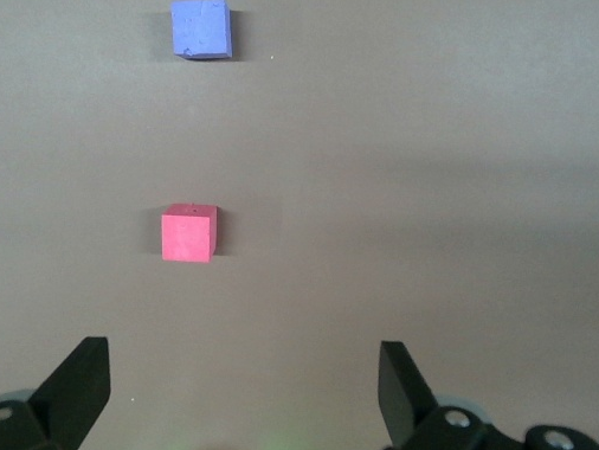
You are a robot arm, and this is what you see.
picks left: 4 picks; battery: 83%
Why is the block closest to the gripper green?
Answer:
It isn't green; the block closest to the gripper is pink.
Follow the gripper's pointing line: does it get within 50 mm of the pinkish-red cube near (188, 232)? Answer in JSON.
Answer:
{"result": false}
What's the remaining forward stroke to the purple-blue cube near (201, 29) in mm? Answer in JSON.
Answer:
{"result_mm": 377}
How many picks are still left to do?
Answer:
There are 4 picks left.
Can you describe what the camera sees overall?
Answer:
Two blocks, one pink and one blue, sit apart on a plain surface, with the blue one at the top edge of the view. Two dark gripper fingers reach in from the bottom corners, and the rest of the surface is mostly empty.
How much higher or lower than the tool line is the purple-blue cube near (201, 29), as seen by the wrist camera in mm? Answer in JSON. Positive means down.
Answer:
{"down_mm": -217}
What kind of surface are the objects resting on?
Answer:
A plain, smooth greyish surface
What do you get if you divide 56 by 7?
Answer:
Dividing 56 by 7 gives 8.
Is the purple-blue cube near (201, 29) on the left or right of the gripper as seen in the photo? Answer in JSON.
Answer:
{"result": "left"}
